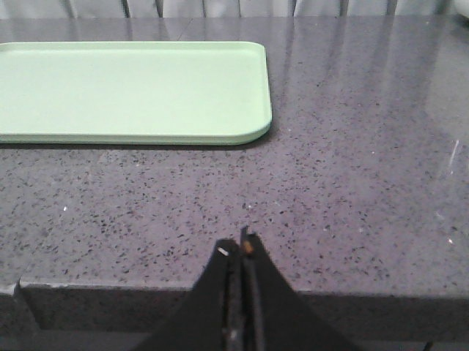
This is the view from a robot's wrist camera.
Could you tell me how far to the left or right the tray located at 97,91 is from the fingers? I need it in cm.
14.6 centimetres left
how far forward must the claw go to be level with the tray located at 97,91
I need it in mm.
roughly 284 millimetres
